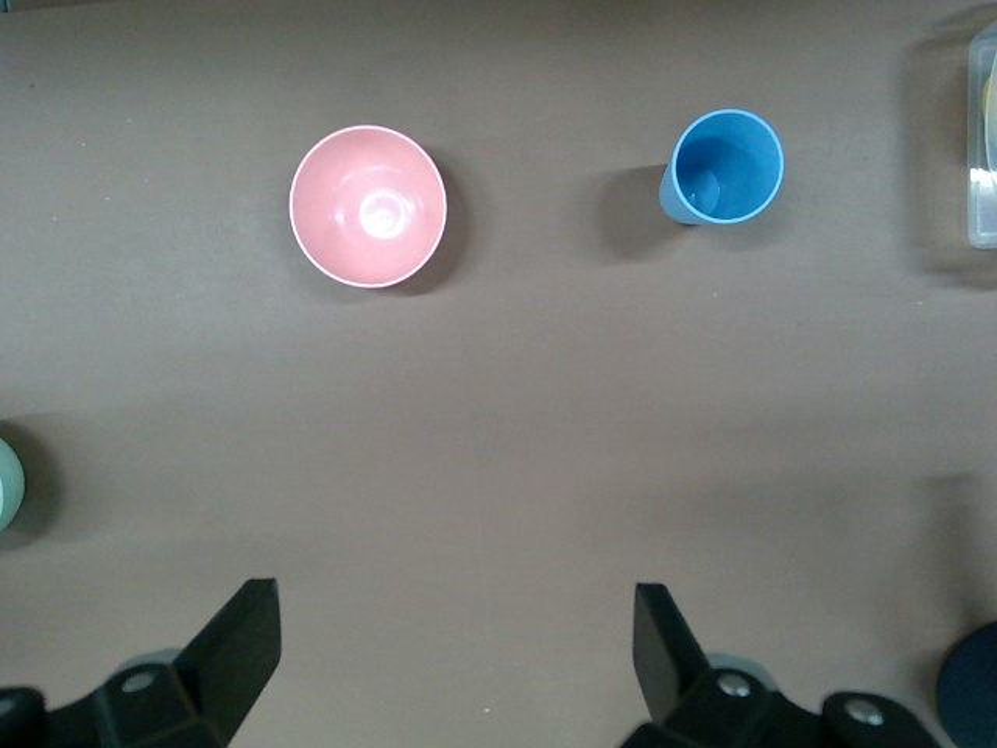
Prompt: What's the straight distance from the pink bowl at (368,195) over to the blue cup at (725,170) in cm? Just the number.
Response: 31.8

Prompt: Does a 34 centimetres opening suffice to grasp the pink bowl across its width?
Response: Yes.

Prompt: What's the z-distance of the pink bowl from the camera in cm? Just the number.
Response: 54.9

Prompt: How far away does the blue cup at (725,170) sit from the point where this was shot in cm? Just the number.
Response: 52.5

